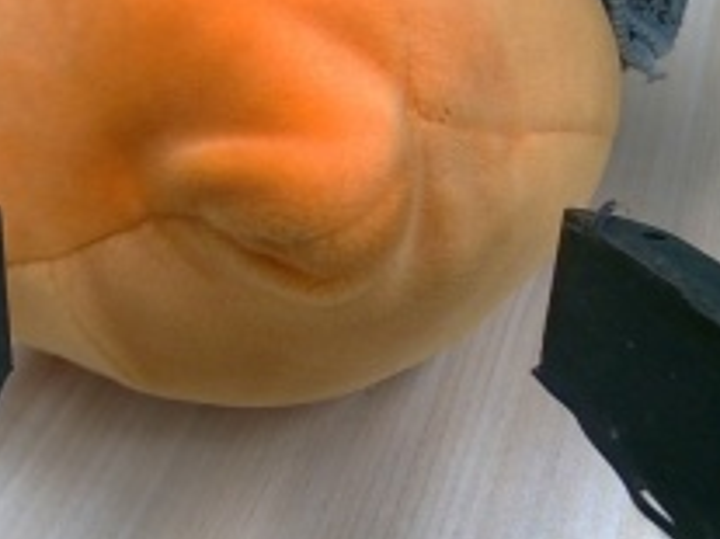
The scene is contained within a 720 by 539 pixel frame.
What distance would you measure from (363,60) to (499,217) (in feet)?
0.096

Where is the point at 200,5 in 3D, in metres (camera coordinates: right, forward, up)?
(-0.019, 0.087, 0.032)

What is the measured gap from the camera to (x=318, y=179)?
0.102 metres

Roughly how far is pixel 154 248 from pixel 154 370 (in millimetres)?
25

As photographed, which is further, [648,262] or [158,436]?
[158,436]

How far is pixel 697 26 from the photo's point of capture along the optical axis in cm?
28.4

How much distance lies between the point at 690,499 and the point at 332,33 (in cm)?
6.8

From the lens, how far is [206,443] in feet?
0.544

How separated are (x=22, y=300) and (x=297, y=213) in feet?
0.149

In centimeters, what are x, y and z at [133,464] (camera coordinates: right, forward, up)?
(-4.9, 16.0, -4.2)

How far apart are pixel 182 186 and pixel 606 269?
5.6 cm

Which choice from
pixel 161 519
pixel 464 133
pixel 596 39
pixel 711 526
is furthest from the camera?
pixel 161 519

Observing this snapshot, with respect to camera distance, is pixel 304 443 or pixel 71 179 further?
pixel 304 443

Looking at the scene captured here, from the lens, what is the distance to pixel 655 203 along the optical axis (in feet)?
0.750

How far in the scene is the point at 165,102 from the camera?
10.3 centimetres

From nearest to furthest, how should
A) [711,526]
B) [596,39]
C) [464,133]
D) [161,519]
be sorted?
[711,526]
[464,133]
[596,39]
[161,519]

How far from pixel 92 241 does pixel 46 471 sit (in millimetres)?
81

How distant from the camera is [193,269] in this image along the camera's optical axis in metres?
0.113

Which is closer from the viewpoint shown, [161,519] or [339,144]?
[339,144]

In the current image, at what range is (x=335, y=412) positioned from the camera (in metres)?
0.175

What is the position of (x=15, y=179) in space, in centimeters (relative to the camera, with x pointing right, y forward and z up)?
(-4.6, 9.4, 1.2)

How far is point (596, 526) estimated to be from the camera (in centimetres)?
17.0

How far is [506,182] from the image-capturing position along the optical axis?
0.360ft
